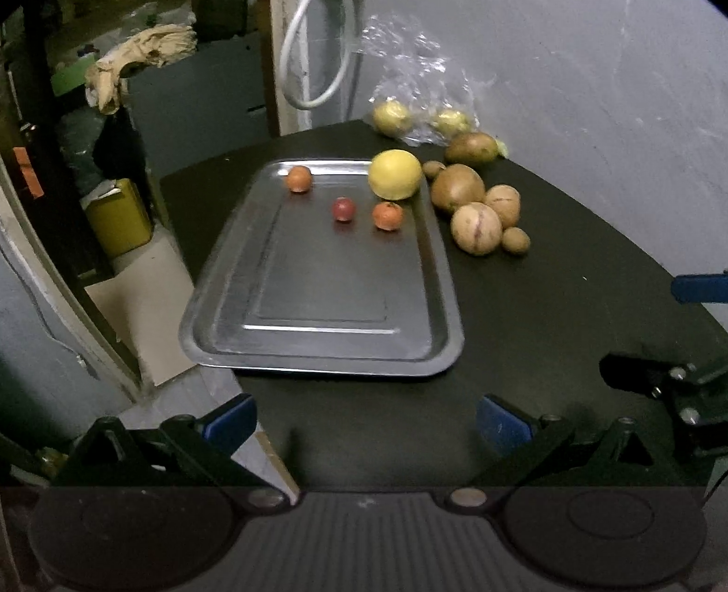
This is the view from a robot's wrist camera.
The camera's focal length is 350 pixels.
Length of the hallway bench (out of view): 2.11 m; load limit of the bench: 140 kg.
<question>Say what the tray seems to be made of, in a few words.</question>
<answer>Shiny grey metal</answer>
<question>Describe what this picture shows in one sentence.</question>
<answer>A gripper with blue pads faces a dark tabletop holding a metal tray with a few small round fruits on it, with more round produce and a clear plastic bag beside it.</answer>
<question>Tell me how far into the scene the tray @ x=318, y=354 sits, measured from the camera. Measure in centimetres. Digits only.</question>
<answer>24.0</answer>
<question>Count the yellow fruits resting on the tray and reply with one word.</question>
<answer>One</answer>
<question>distance from camera to point x=235, y=292? Measure in centimetres. Digits only.</question>
<answer>27.9</answer>
<question>How distant is the bag @ x=423, y=107 from the tray @ x=318, y=354? Measure in centimetres. Digits only.</question>
<answer>41.6</answer>
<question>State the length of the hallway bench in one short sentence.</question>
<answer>The hallway bench is 2.11 m long.</answer>
